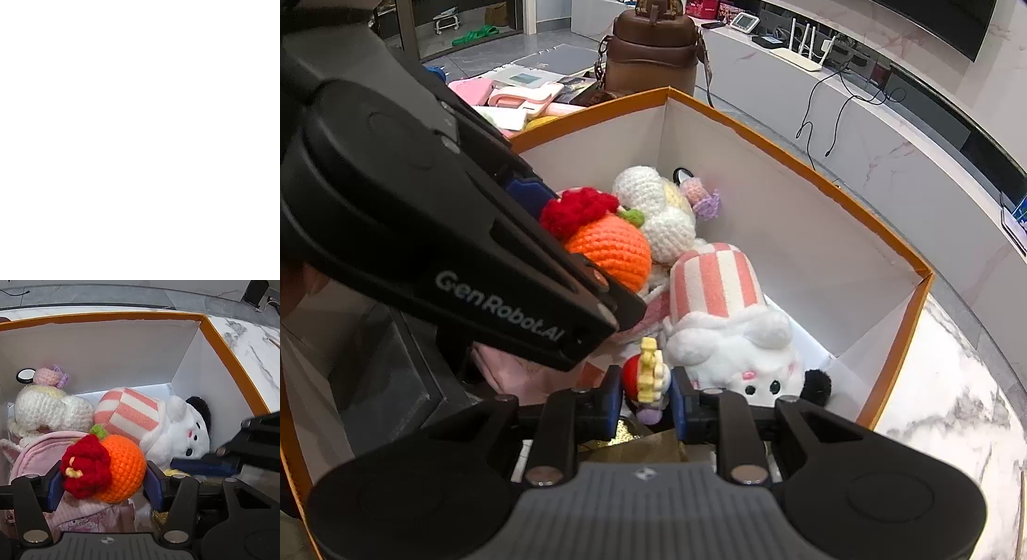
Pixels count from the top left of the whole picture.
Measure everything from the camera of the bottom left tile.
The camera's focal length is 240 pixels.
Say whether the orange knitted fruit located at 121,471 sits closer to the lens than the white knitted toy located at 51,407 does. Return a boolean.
true
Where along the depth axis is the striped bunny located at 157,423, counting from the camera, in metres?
~0.199 m
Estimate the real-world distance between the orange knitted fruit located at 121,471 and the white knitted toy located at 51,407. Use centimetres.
~8.2 cm
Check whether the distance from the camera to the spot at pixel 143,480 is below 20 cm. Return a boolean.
true
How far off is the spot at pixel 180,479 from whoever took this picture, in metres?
~0.114 m
